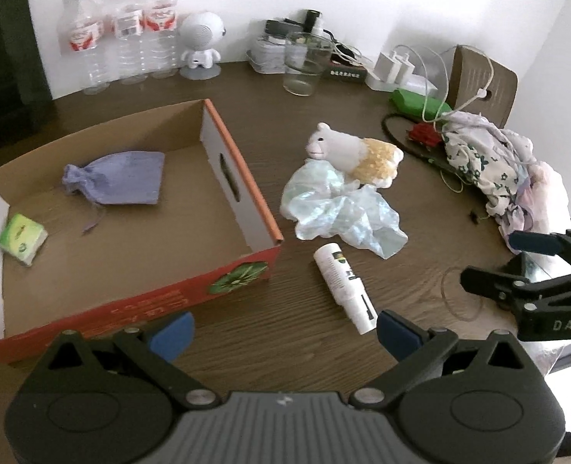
The actual distance between the spot at pixel (339, 353) and the spot at pixel (323, 60) is close to 45.1 cm.
From where the picture was taken, the spot at pixel (339, 353) is about 25.9 cm away.
The spot at pixel (300, 157) has a depth from the camera of 39.7 cm.
The spot at pixel (305, 68) lies at roughly 44.2 cm from the camera.
The actual distance between the spot at pixel (436, 122) and the spot at pixel (300, 157) is close to 35.9 cm.
Of the pair the spot at pixel (363, 176) and the spot at pixel (436, 122), the one farther out is the spot at pixel (436, 122).
The range from the camera to the spot at pixel (270, 238) is 24.4 cm.
The camera's distance to the spot at pixel (323, 60) comes out to 43.6 cm.
